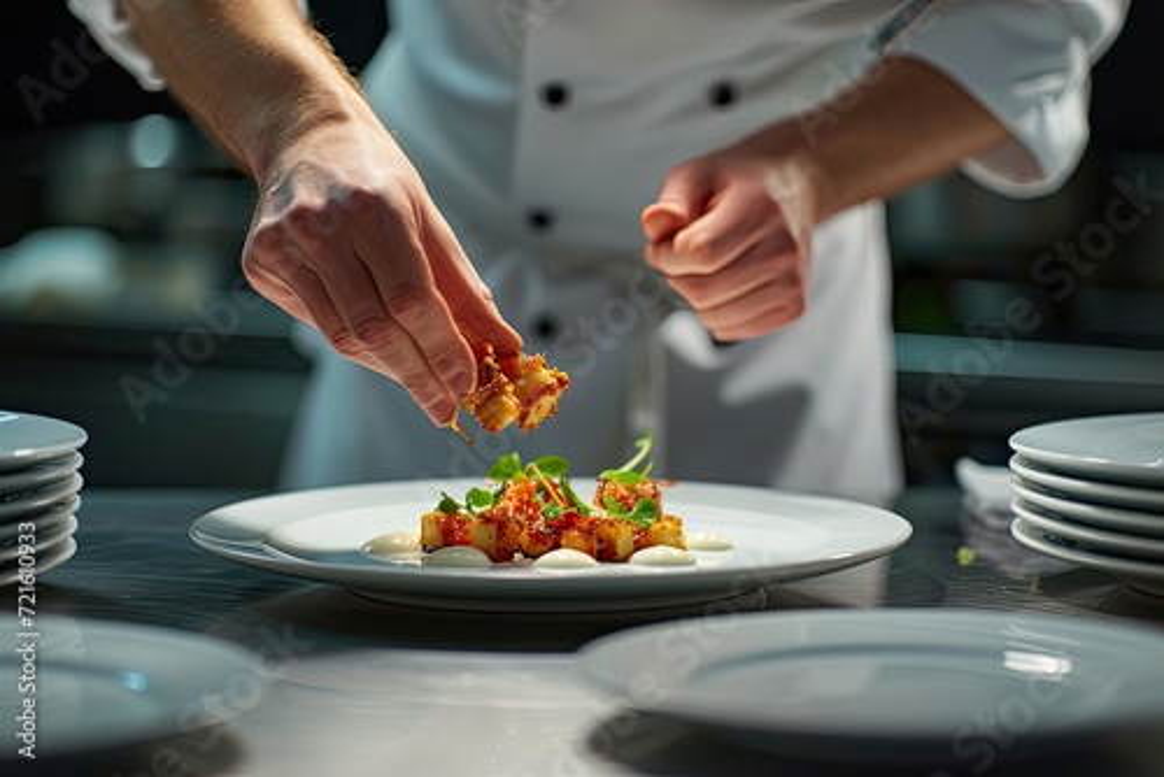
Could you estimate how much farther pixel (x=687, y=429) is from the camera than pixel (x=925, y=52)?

Approx. 0.7 feet.

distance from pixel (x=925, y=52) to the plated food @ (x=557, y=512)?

Approx. 1.4 feet.

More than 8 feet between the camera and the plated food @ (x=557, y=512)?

No.

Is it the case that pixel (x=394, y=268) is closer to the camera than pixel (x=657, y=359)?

Yes.

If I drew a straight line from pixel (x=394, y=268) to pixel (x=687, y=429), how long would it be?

Approx. 1.8 feet.

